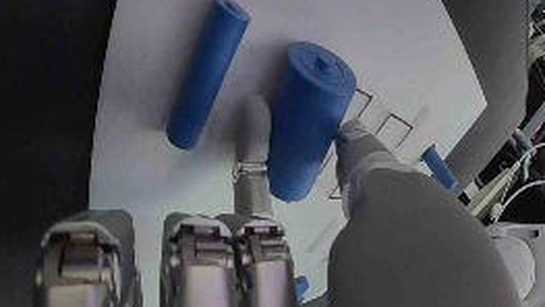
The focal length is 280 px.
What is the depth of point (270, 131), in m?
0.127
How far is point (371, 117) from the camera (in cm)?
16.5
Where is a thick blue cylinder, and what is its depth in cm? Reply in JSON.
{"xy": [303, 119], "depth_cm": 11.5}
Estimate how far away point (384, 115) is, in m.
0.167
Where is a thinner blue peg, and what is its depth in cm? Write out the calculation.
Position in the image: (206, 71)
Edge pixels: (173, 144), (233, 3)
Size in pixels = √((233 − 173)² + (144 − 3)²) = 153 px
Real size ≈ 5.0 cm
Depth = focal length × real size ÷ size in pixels = 280 × 5.0 ÷ 153 = 9.2 cm
